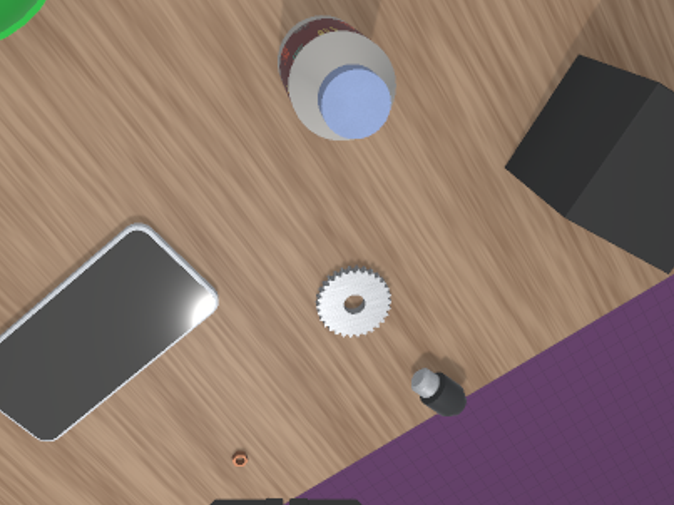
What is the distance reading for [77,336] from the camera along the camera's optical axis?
0.449m

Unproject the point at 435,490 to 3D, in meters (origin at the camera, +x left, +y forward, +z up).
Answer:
(-0.210, 1.598, -0.511)

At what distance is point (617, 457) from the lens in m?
1.637

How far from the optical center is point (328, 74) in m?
0.318

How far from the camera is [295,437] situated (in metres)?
0.515

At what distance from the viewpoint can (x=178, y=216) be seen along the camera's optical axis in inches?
17.17

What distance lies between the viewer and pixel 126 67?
0.397m

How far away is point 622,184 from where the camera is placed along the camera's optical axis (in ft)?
1.228

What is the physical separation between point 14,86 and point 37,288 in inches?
4.82

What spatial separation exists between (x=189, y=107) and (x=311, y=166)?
0.079 meters

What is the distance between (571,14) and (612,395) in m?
1.298

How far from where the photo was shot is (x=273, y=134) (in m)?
0.425

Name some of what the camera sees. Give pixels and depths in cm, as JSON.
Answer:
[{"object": "nut", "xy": [239, 462], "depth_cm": 51.3}, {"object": "plug", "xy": [439, 392], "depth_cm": 49.2}, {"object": "gear", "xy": [350, 286], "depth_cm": 46.5}, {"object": "bottle", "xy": [337, 79], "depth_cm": 30.7}, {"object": "box", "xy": [631, 161], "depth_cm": 37.0}, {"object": "phone", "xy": [92, 333], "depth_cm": 45.0}]

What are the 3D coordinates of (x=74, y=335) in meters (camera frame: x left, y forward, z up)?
(0.161, 0.448, -0.051)
